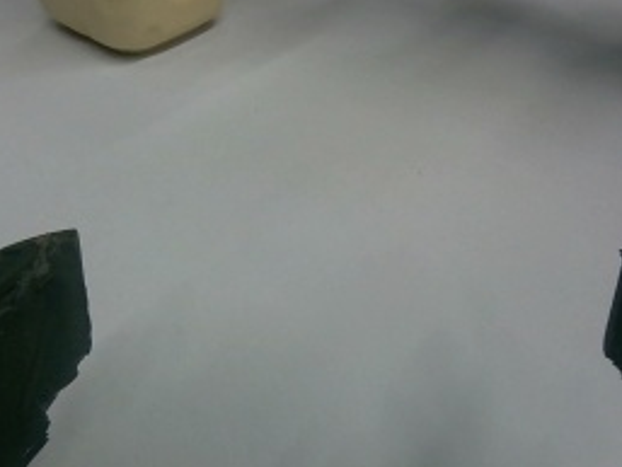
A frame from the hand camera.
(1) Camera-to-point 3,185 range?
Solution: 0.204 meters
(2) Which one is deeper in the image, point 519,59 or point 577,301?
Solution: point 519,59
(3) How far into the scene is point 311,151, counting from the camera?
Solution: 0.236 meters
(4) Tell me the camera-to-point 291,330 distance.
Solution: 0.172 meters
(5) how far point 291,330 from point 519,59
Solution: 0.233 meters
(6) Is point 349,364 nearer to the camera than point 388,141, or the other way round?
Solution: point 349,364
